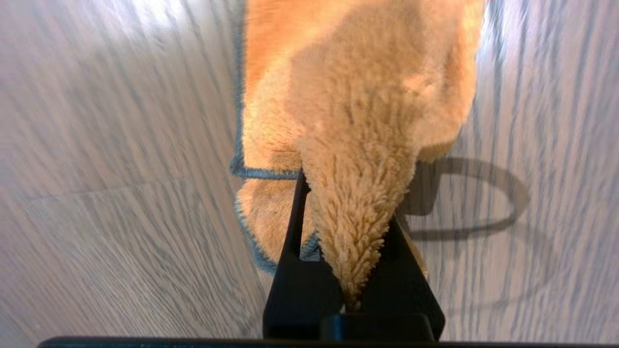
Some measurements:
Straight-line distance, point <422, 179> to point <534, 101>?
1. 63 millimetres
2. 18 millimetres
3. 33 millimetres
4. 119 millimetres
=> 1
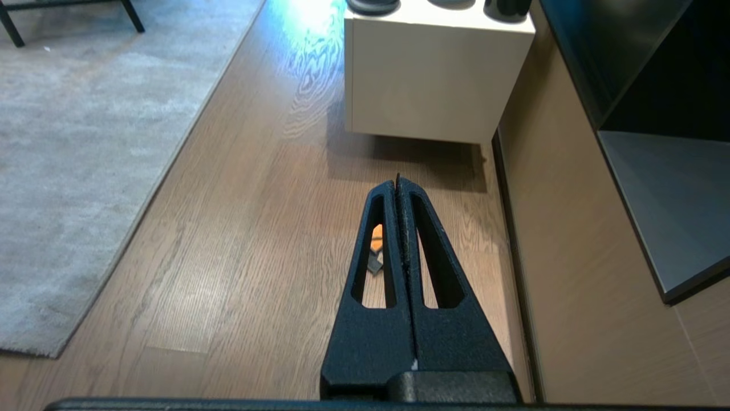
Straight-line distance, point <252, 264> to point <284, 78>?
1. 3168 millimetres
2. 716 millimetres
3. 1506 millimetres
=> 2
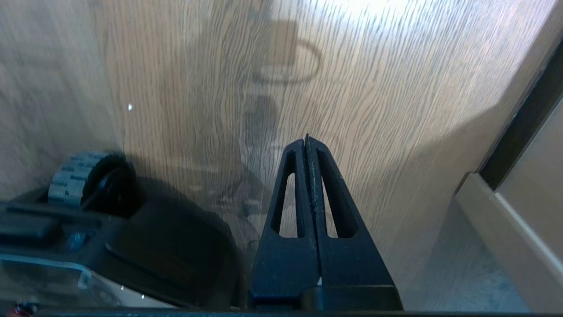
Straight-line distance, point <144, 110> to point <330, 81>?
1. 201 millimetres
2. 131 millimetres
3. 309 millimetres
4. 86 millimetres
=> 3
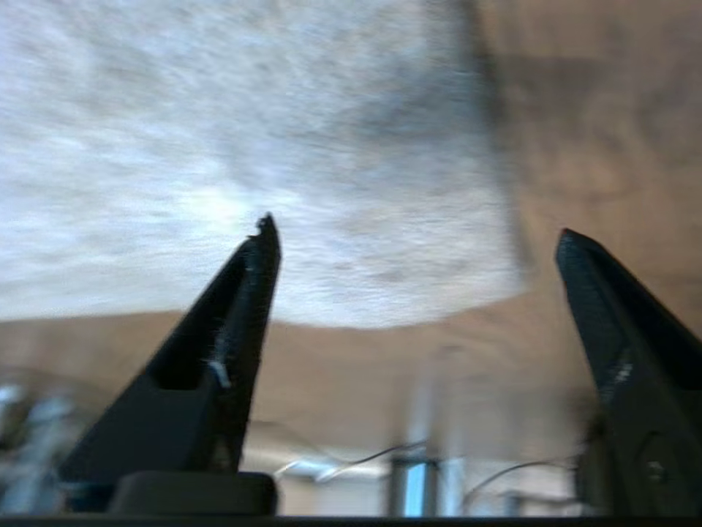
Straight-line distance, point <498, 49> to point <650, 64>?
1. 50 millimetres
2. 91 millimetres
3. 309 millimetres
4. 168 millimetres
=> 1
